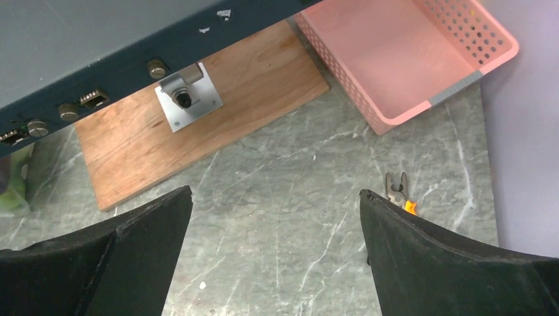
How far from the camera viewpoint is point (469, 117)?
44.0cm

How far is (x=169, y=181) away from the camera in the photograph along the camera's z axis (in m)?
0.487

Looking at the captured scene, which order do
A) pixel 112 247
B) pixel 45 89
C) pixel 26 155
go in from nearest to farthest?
pixel 112 247 → pixel 45 89 → pixel 26 155

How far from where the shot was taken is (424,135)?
0.444 meters

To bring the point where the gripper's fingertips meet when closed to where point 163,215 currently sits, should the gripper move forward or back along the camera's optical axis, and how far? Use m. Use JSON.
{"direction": "back", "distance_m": 0.035}

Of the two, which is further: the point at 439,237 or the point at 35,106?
the point at 35,106

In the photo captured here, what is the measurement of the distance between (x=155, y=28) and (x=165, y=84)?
0.926 feet

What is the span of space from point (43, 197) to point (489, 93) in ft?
2.571

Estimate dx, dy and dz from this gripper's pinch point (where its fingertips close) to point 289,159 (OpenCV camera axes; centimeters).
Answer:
(1.3, -1.4, 31.7)

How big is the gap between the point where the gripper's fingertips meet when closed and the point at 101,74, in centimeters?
13.9

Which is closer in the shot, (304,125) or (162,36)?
(162,36)

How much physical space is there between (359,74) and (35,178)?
0.619 m

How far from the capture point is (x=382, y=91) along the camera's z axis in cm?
46.9

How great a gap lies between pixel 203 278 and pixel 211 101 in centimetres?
28.9

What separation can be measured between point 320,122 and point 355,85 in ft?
0.325

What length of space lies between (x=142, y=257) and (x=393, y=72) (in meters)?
0.474

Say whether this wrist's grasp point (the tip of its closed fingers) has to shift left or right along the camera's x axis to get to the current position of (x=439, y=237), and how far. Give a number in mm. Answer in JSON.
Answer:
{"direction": "right", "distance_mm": 50}

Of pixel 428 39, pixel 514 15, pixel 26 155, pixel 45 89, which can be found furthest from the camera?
pixel 26 155

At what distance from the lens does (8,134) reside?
190 millimetres

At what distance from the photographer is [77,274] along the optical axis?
6.8 cm

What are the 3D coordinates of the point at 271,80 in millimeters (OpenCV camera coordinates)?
(-22, -130, 491)

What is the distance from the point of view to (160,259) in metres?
0.112

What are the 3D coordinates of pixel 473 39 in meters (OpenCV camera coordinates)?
(0.283, -0.176, 0.424)

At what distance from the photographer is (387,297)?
0.351ft

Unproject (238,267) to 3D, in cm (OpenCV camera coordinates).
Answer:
(-7.1, 17.0, 43.7)

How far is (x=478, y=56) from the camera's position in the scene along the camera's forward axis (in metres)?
0.428
